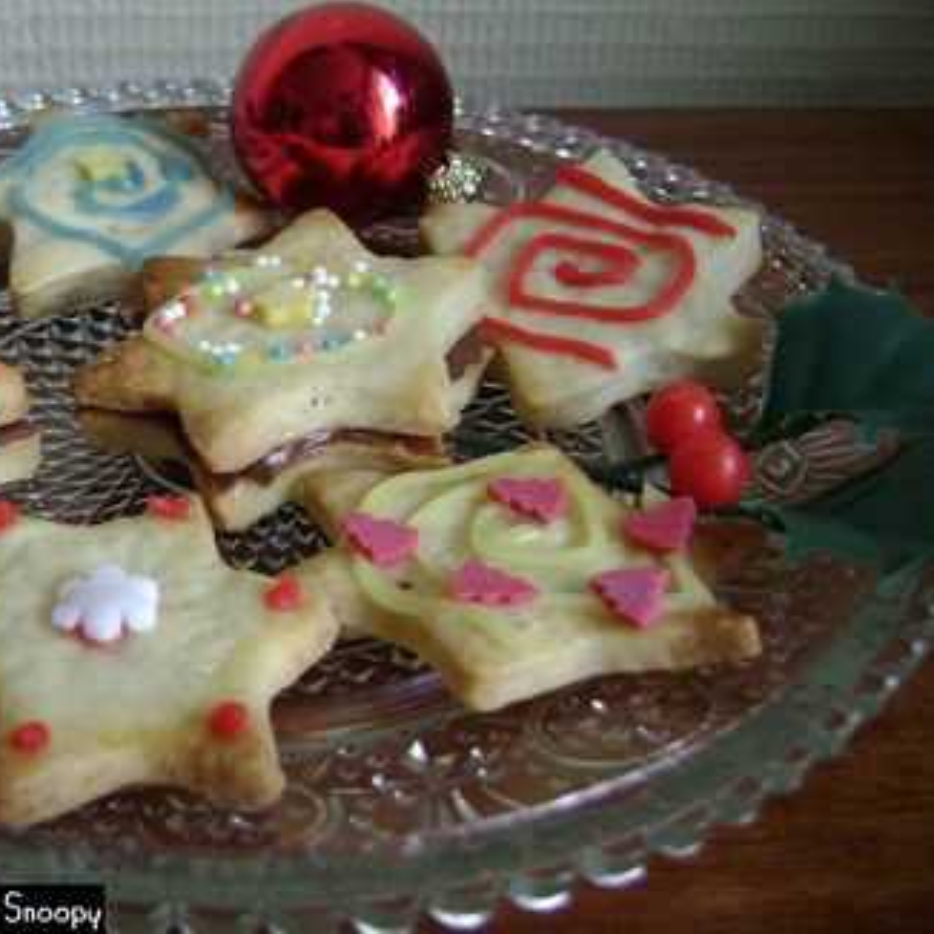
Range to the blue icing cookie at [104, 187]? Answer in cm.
53.7cm.
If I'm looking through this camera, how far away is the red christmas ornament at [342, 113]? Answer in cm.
51.4cm.
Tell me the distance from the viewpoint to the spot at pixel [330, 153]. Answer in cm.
51.9cm.
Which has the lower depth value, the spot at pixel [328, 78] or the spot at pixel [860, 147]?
The spot at pixel [328, 78].
